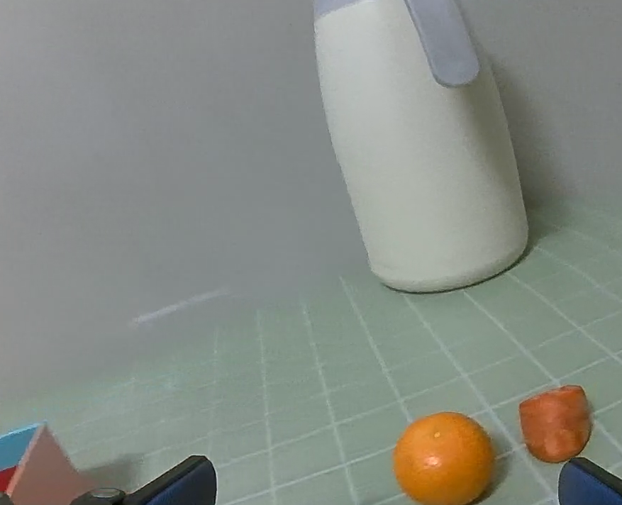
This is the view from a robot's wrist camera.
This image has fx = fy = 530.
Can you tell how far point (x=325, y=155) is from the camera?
Point (x=325, y=155) sits about 466 millimetres away.
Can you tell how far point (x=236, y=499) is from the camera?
Point (x=236, y=499) sits about 236 millimetres away.
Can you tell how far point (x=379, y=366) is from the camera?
Point (x=379, y=366) sits about 307 millimetres away.
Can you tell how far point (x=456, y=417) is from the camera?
Point (x=456, y=417) sits about 189 millimetres away.
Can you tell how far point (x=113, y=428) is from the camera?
Point (x=113, y=428) sits about 345 millimetres away.
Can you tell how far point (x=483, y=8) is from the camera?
Point (x=483, y=8) sits about 436 millimetres away.
